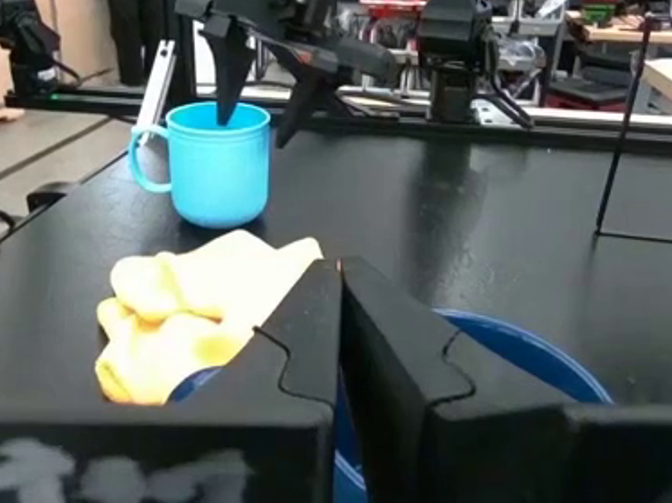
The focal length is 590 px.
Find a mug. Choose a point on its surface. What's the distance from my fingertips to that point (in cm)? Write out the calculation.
Where the fingertips would meet: pixel (336, 280), depth ≈ 10.9 cm
Mug: pixel (217, 154), depth ≈ 47.0 cm
Ahead = object depth - fingertip depth = 47.0 - 10.9 = 36.1 cm
Right of the fingertips ≈ -6.1 cm
Down from the fingertips ≈ -4.0 cm
Straight-line distance = √(ahead² + right² + down²) = √(36.1² + (-6.1)² + (-4.0)²) = 36.8 cm
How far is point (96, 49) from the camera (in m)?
3.616
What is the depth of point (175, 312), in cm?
34.2
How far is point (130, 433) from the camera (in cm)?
3.5
